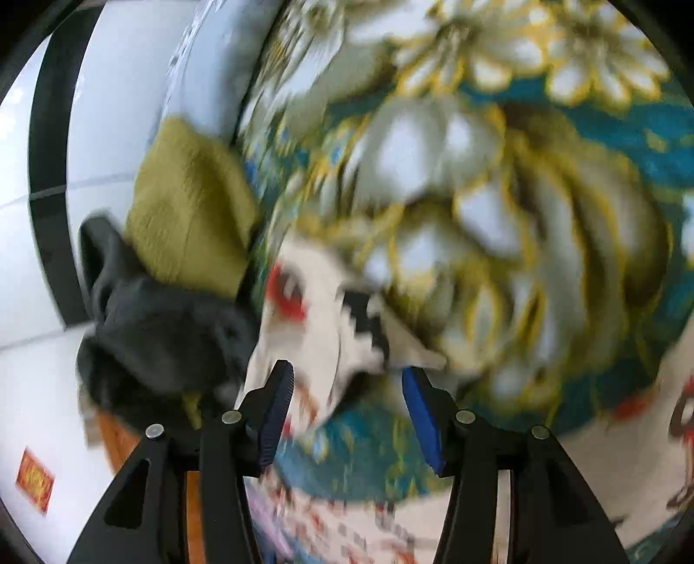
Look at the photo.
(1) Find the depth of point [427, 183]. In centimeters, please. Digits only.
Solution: 10.6
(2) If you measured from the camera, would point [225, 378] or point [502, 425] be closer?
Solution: point [502, 425]
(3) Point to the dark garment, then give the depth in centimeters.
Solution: [165, 325], 21.5 cm
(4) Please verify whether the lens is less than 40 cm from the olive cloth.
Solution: yes
